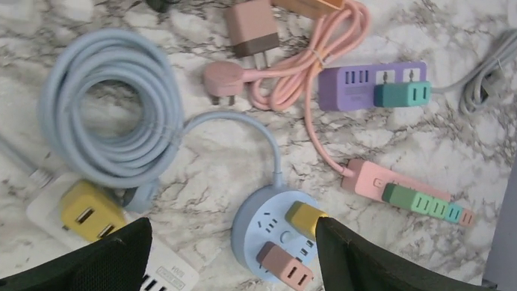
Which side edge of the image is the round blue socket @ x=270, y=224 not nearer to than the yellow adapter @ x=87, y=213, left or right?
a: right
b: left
b
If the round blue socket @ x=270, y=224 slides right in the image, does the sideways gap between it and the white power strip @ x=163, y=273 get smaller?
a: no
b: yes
a
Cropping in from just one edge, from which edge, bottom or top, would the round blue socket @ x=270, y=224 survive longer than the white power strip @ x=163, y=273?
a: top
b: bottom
b
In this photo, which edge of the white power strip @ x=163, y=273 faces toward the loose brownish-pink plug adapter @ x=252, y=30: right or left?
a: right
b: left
a
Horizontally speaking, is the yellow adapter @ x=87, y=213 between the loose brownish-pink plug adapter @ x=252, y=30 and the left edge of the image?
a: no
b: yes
b
